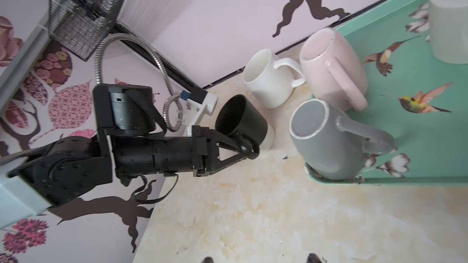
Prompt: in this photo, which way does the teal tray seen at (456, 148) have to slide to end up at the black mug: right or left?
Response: left

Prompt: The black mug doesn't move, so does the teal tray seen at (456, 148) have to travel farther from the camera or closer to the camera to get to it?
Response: farther

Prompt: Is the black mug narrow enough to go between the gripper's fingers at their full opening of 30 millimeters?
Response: no

